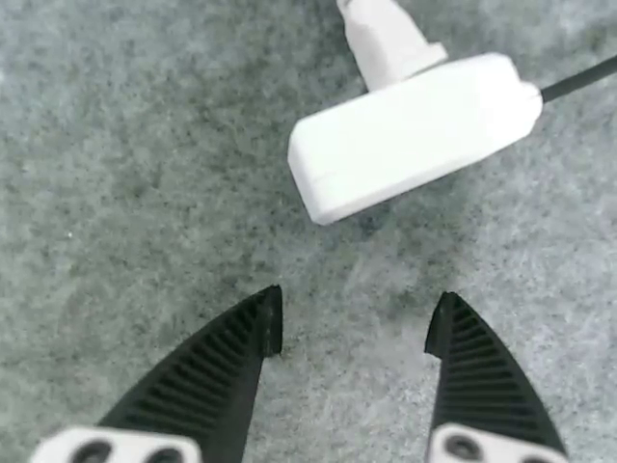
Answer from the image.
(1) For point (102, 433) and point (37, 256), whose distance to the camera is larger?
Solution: Point (37, 256)
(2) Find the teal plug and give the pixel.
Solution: Not in view
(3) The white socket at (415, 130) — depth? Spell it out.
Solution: Nine centimetres
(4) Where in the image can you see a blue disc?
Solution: No blue disc visible
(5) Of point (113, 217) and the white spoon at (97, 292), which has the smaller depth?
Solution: Not in frame
